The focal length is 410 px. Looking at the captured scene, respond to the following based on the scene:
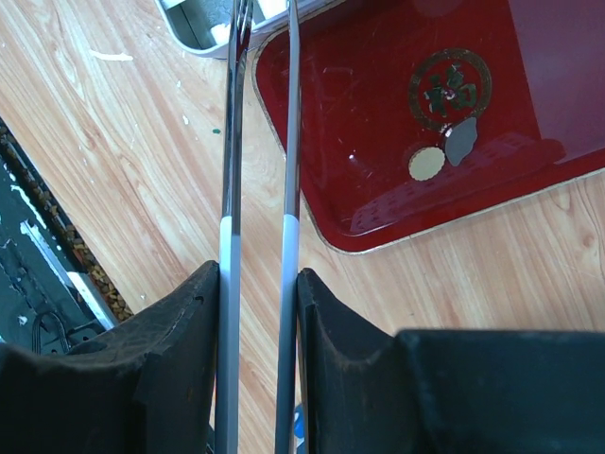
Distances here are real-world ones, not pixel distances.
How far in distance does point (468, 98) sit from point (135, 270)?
297 mm

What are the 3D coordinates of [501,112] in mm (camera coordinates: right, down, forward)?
(137, -79, 287)

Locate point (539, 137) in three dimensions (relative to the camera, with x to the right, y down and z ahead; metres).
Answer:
(0.164, -0.062, 0.292)

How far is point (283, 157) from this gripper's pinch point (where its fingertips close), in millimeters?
174

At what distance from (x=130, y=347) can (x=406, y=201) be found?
0.27m

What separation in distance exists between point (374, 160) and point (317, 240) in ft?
0.26

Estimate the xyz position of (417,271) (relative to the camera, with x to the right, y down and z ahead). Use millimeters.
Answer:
(92, 36, 334)

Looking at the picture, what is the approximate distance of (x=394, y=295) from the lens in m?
0.34

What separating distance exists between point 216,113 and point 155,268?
0.476ft

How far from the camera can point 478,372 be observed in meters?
0.03

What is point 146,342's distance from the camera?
3.05 inches

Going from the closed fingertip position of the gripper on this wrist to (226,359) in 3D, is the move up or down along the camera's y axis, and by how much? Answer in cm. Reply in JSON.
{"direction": "down", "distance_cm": 2.2}

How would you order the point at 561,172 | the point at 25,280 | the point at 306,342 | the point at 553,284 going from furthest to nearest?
the point at 25,280
the point at 553,284
the point at 561,172
the point at 306,342

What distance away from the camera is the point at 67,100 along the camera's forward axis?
0.30 m

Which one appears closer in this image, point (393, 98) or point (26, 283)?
point (393, 98)

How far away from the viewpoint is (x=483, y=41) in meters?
0.27

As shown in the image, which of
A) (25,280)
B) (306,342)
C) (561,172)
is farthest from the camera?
(25,280)

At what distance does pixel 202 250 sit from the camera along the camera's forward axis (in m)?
0.34

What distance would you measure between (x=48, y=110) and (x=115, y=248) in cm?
12.3

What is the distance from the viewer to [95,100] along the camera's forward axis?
11.86 inches

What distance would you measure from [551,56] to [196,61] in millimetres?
241

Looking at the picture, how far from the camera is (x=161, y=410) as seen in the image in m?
0.07

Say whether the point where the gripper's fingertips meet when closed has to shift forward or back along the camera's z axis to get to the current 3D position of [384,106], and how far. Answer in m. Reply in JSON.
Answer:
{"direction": "forward", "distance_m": 0.141}

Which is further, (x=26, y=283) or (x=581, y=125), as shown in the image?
(x=26, y=283)

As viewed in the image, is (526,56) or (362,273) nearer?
(526,56)

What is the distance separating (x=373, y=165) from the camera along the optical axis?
11.96 inches

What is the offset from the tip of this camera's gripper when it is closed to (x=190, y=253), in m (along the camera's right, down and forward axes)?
(-0.080, 0.006, 0.192)
